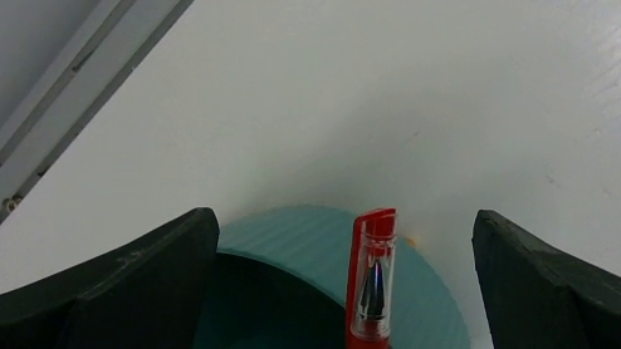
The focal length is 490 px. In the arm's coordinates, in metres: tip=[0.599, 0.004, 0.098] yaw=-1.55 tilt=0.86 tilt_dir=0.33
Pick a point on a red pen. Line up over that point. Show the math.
Red pen: at (371, 271)
Where the gripper would land: (412, 184)
Error right in the picture ~ 0.015 m (measured in the arm's xy plane; from this camera angle, the point appears left of the landing spot)
Error up in the picture ~ -0.010 m
Picture right, in the arm's axes = (cos(yaw), sin(yaw)) = (cos(-1.55), sin(-1.55)) = (0.021, -1.000)
Picture up, in the arm's axes = (-sin(yaw), cos(yaw)) = (1.000, 0.021)
Move = error right * picture right + error up * picture up = 0.015 * (0.021, -1.000) + (-0.010) * (1.000, 0.021) = (-0.010, -0.015) m
Goal = tip + move = (0.599, 0.004) + (-0.010, -0.015) = (0.589, -0.011) m
Length of the move = sqrt((-0.010)**2 + (-0.015)**2) = 0.018 m
Lined up before moving (within 0.02 m)? 0.018 < 0.02, so yes
